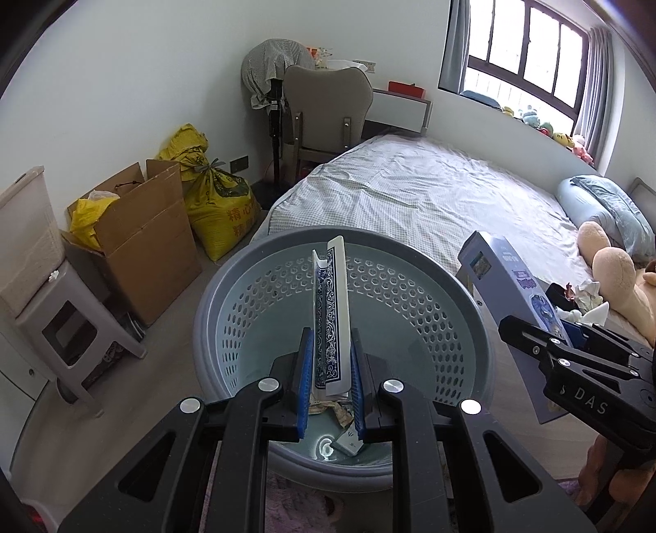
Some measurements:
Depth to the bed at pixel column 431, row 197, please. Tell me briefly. I'd say 26.4 inches.
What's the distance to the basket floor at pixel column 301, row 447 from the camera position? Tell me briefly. Around 12.5 inches.
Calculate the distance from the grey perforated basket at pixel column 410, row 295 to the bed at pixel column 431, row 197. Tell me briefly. The distance is about 19.3 inches.
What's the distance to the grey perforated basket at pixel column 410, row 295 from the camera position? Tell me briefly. 12.0 inches.
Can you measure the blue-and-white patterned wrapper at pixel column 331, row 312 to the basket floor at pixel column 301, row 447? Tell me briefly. Looks like 12.2 inches.
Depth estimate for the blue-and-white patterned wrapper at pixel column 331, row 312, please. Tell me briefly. The camera is 4.9 inches from the blue-and-white patterned wrapper at pixel column 331, row 312.
